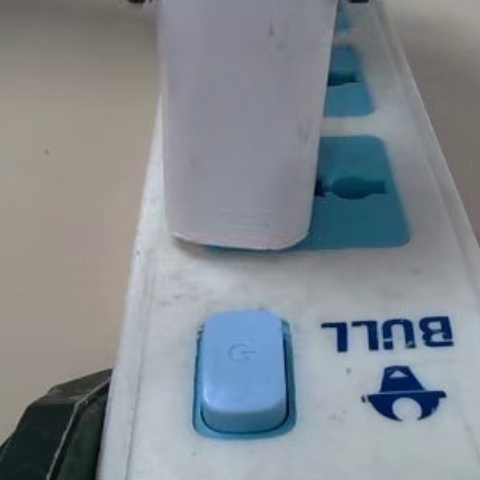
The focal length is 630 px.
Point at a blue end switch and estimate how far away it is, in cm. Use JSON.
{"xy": [242, 371], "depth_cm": 7.7}
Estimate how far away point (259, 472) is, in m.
0.07
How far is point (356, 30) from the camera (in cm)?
15.0
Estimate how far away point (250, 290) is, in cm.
8.9
